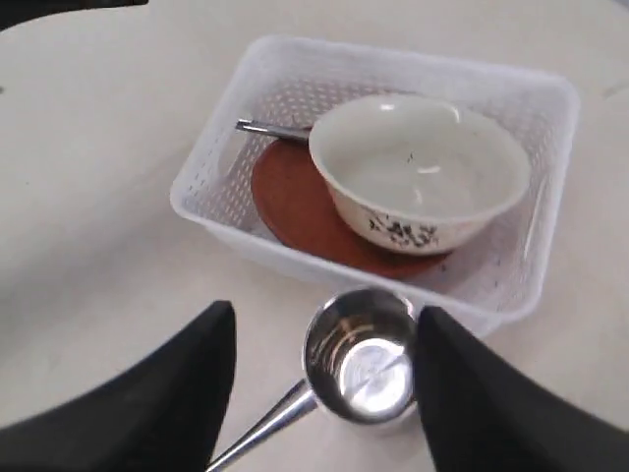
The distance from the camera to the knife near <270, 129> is 35.7 centimetres.
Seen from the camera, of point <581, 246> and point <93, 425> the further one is point <581, 246>.
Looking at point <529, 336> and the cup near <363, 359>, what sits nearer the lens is the cup near <363, 359>.
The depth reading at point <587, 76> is 38.1 centimetres.
